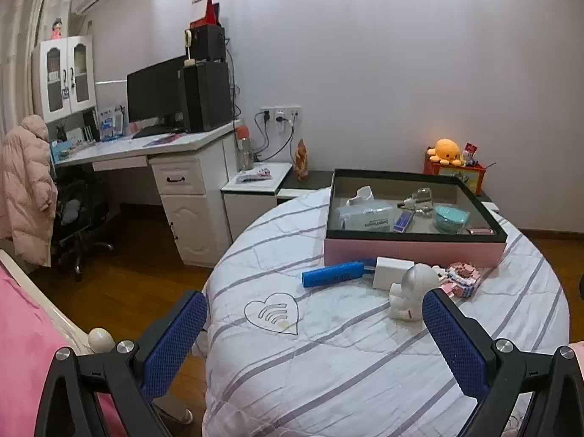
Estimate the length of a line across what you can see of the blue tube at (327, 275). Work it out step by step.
Physical size: about 8.2 cm
Edge pixels: (302, 281), (364, 268)
Size in the image = sqrt((364 - 302)^2 + (281 - 268)^2) = 63 px
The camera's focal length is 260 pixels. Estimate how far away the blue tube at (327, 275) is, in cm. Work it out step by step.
Depth = focal length * physical size / size in the image = 260 * 8.2 / 63 = 33.8 cm
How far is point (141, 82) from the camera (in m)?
1.249
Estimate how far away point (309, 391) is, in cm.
20.2
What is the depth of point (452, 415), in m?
0.159
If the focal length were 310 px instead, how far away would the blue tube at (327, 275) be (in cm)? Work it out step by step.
Depth = focal length * physical size / size in the image = 310 * 8.2 / 63 = 40.3 cm
